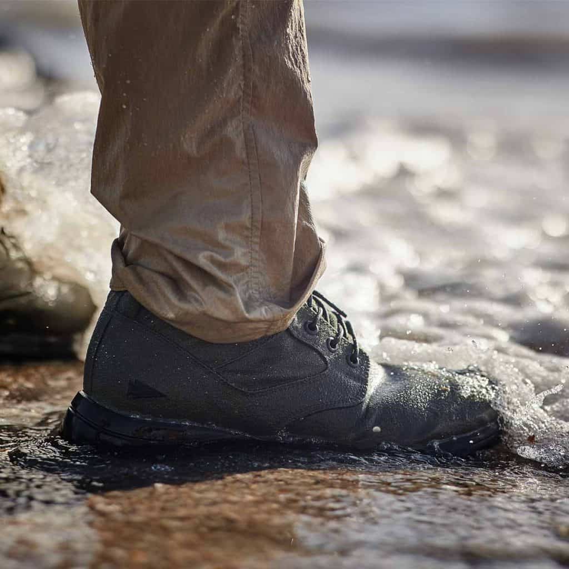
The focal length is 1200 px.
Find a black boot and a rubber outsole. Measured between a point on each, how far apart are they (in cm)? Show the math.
Black boot: at (267, 388), depth ≈ 83.2 cm
Rubber outsole: at (176, 432), depth ≈ 82.5 cm
Difference in the image plane ≈ 6.9 cm
Depth difference = 83.2 - 82.5 = 0.7 cm
Straight-line distance = √(difference in the image plane² + depth difference²) = √(6.9² + 0.7²) = 6.9 cm
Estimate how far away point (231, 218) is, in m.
0.776
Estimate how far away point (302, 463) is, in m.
0.817
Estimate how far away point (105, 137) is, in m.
0.792
